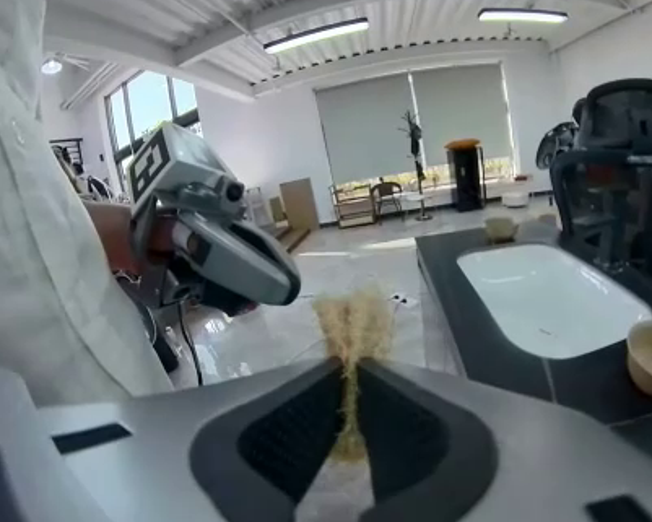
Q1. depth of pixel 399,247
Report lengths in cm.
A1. Approximately 280.1 centimetres.

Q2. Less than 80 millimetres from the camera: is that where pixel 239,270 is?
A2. No.

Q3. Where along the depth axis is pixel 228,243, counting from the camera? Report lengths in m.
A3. Approximately 0.169 metres.

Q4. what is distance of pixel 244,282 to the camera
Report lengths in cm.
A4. Approximately 17.2 centimetres.

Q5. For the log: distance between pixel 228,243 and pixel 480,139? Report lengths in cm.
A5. Approximately 473.8 centimetres.

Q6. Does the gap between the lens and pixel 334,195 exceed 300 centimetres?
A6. Yes.

